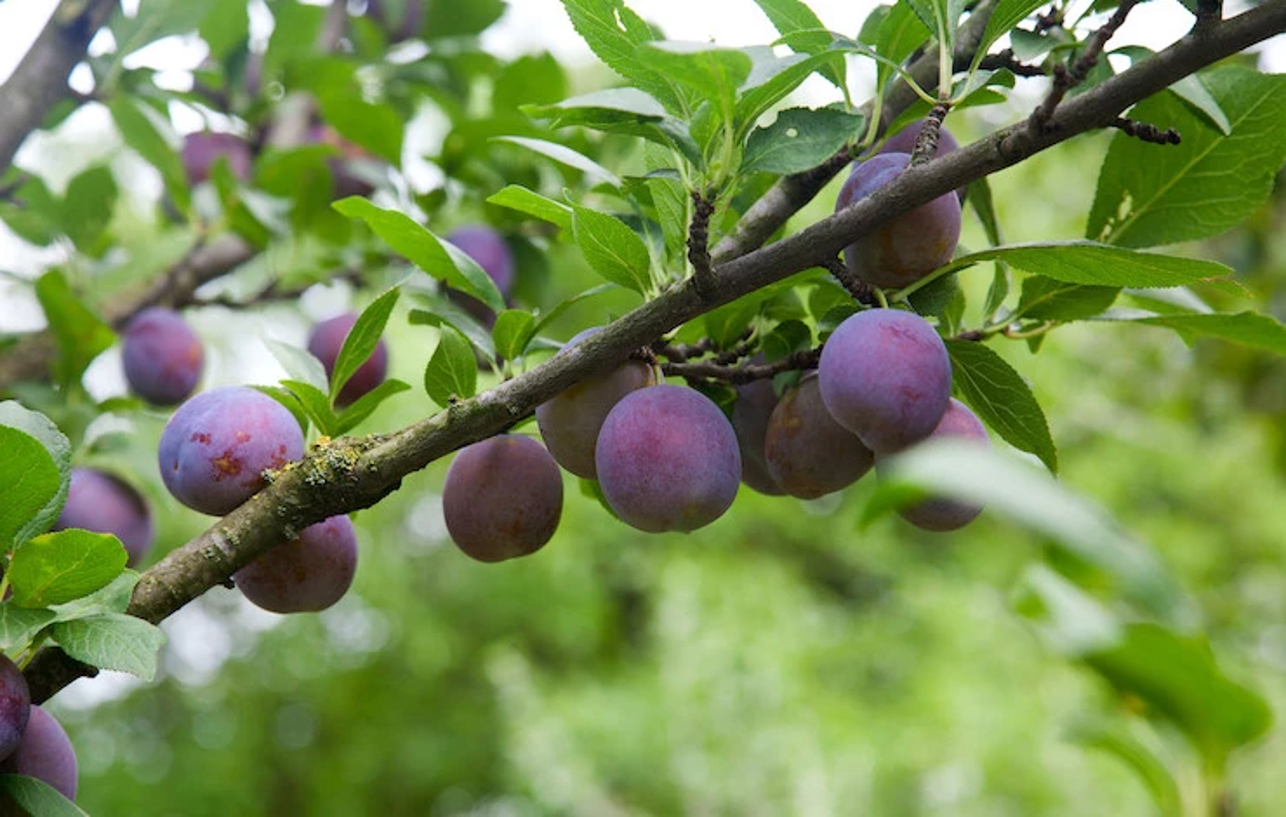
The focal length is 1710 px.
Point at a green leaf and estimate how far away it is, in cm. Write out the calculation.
Pixel: (1031, 513)
Endpoints: (899, 454), (1194, 614)
Size in the image = sqrt((1194 - 899)^2 + (614 - 454)^2) = 336 px
Physical size: about 5.8 cm
Depth = focal length * physical size / size in the image = 1710 * 5.8 / 336 = 29.5 cm
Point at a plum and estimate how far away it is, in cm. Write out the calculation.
Pixel: (586, 411)
Endpoints: (555, 458), (631, 360)
Size in the image = sqrt((631 - 555)^2 + (458 - 360)^2) = 124 px
Physical size: about 3.7 cm
Depth = focal length * physical size / size in the image = 1710 * 3.7 / 124 = 51.0 cm
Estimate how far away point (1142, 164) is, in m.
0.532
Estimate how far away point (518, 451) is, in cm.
54.0
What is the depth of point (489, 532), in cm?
53.6
